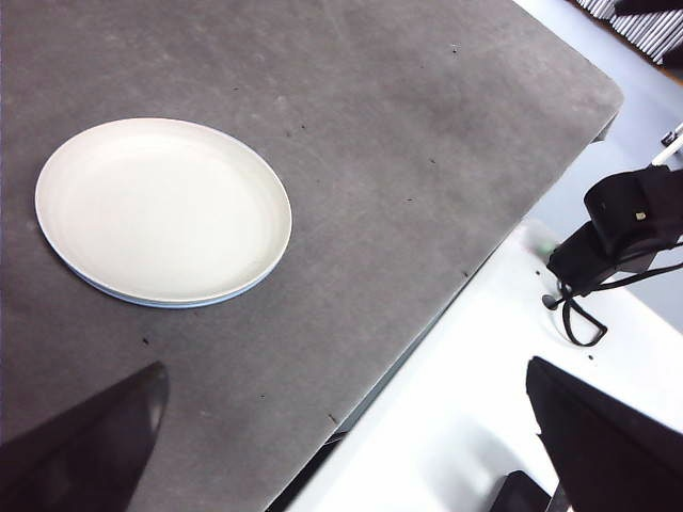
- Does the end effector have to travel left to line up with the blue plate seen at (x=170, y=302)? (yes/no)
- Yes.
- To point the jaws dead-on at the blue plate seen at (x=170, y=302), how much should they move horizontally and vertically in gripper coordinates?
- 142 mm to the left and 97 mm down.
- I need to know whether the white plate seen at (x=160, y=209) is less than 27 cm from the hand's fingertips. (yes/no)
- No.
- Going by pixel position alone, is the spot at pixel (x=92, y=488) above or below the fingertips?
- Below.
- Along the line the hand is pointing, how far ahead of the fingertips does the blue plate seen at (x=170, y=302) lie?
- Approximately 241 mm.
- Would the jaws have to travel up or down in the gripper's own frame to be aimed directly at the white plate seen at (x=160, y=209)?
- Down.
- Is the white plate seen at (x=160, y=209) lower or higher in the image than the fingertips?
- Higher.
